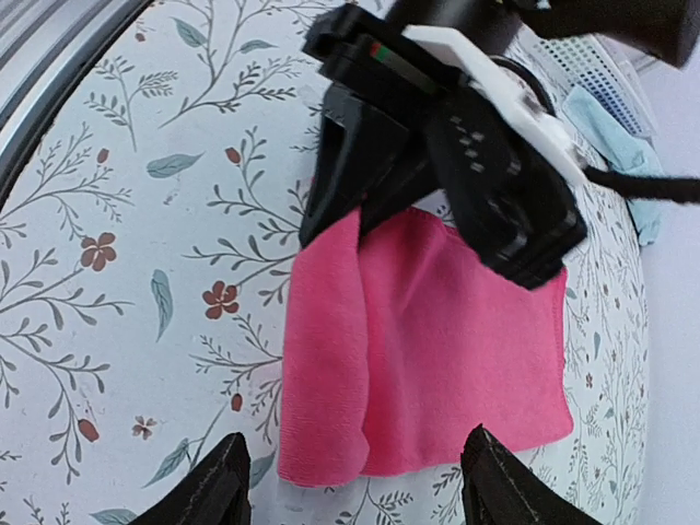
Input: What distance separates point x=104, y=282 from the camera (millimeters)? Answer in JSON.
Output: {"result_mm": 141}
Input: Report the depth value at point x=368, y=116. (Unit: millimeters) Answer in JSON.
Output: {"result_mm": 128}
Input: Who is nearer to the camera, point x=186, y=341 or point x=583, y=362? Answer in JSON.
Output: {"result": "point x=186, y=341"}
